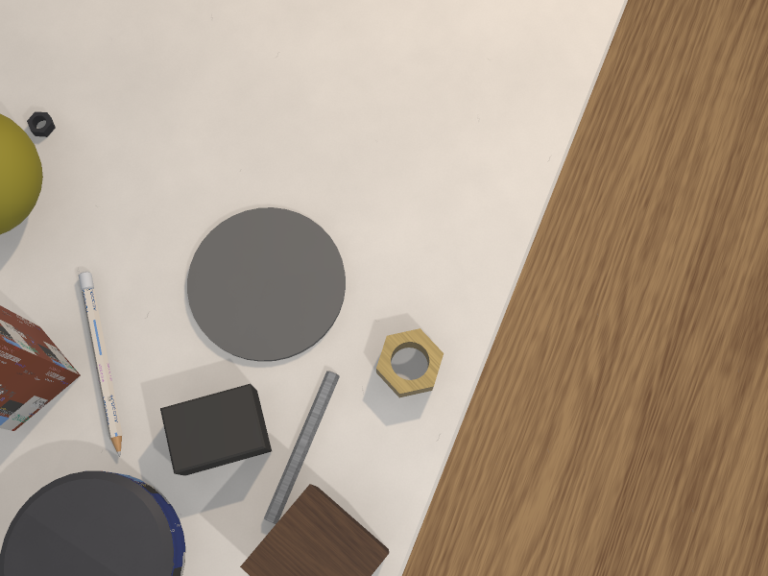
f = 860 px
The range from the camera to the spot at (499, 198) is 50.1 cm.
The camera's distance to the nut at (36, 120) comes out to 51.1 cm.
Measured from the camera, the pencil at (101, 360) is 47.1 cm away.
Of the spot at (114, 140) and the spot at (480, 386), the camera is closer to the spot at (114, 140).
